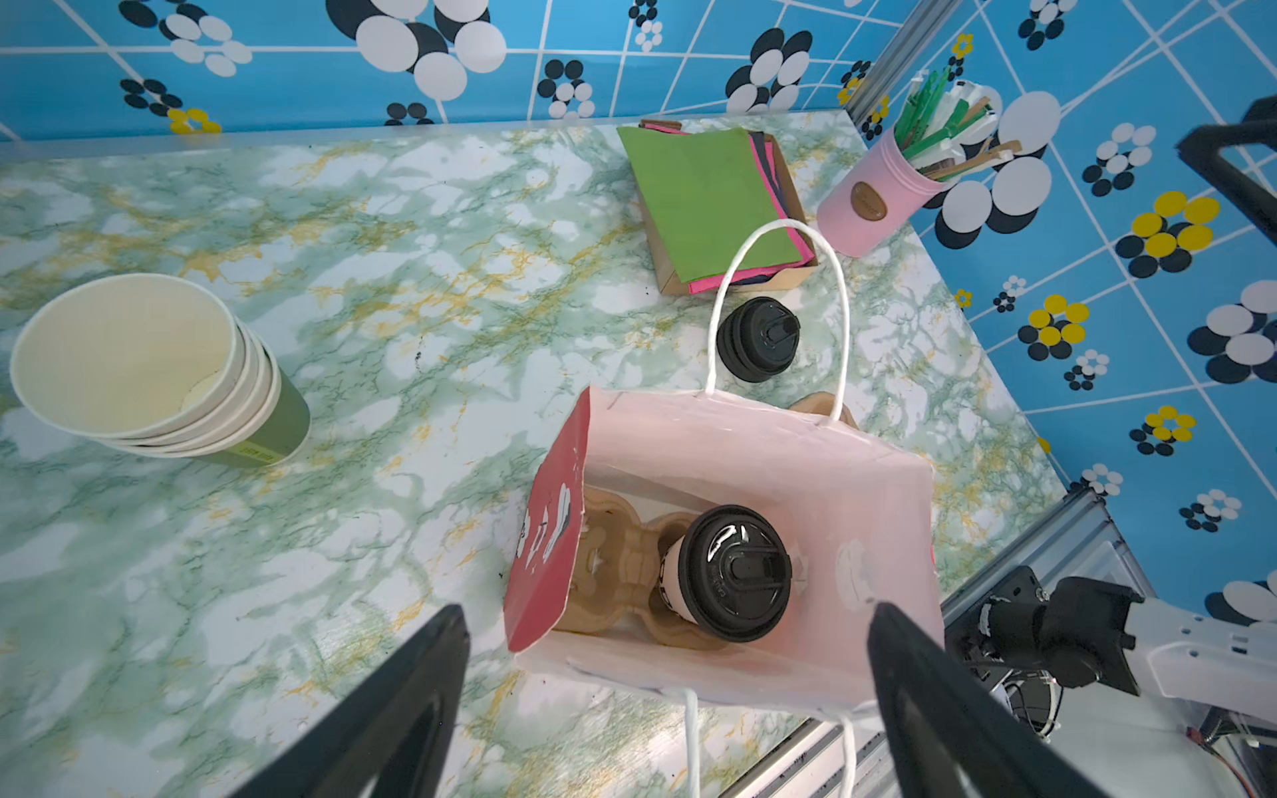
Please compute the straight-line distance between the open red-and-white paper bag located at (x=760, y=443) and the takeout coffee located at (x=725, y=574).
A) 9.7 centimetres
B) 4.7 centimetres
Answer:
A
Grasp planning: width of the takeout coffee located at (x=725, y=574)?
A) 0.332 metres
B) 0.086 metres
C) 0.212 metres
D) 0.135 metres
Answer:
B
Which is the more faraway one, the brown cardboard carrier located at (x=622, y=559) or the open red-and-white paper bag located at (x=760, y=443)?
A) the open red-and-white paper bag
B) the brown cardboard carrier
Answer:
B
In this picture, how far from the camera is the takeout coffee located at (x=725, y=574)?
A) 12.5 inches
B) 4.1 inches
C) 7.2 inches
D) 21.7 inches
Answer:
A
